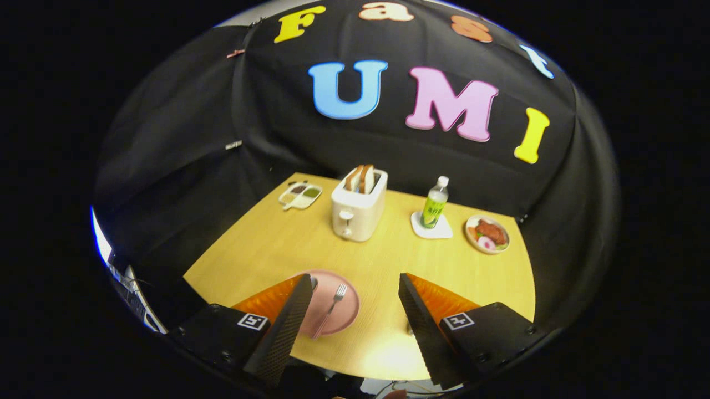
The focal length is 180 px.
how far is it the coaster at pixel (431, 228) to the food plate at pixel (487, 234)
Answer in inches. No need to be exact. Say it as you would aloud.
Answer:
Nine inches.
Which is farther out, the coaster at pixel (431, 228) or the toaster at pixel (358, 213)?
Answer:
The coaster.
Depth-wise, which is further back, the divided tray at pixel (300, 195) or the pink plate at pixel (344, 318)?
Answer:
The divided tray.
